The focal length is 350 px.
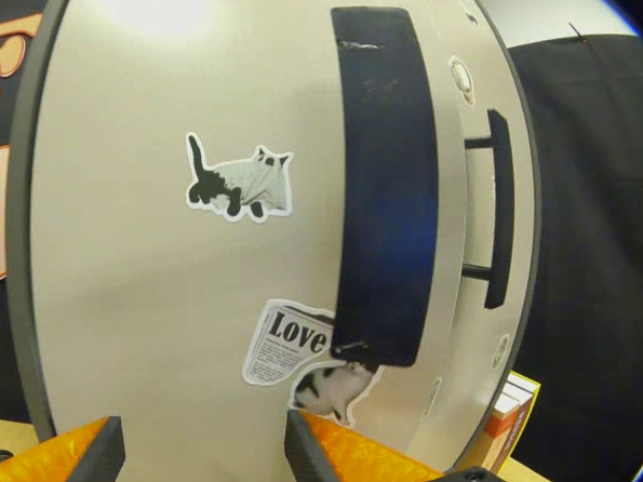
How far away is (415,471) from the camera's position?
8.9 cm

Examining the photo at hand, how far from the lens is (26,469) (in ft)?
0.177

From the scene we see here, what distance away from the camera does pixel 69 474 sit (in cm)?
6.2

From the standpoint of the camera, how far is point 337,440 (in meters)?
0.112

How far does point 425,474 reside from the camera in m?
0.086

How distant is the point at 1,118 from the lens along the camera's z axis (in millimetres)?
410

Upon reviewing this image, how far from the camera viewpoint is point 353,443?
0.109 meters

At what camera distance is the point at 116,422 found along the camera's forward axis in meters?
0.107

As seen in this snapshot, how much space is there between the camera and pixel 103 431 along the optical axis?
9.6 cm
